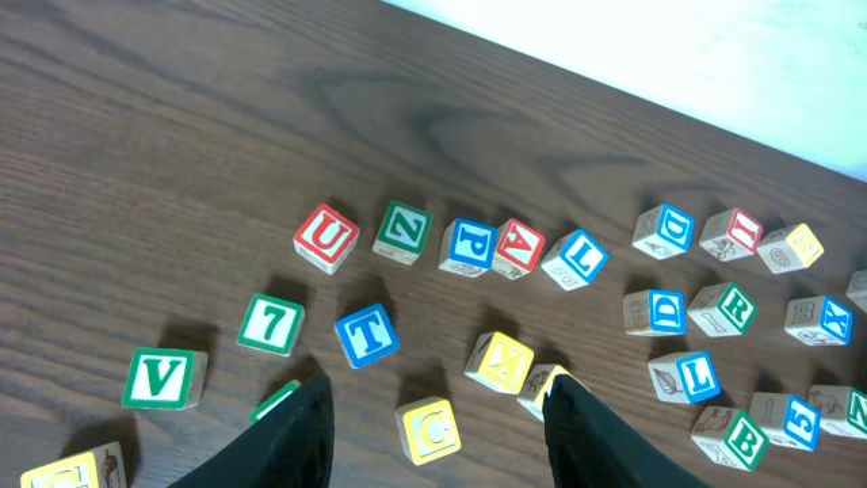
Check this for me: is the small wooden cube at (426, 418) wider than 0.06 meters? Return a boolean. false
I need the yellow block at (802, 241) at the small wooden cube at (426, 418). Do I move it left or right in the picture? left
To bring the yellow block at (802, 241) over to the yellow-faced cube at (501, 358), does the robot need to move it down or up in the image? down
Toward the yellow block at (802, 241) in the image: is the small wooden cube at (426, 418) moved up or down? up
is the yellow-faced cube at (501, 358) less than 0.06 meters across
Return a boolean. true
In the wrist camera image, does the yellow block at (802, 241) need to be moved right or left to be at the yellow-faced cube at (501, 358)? left
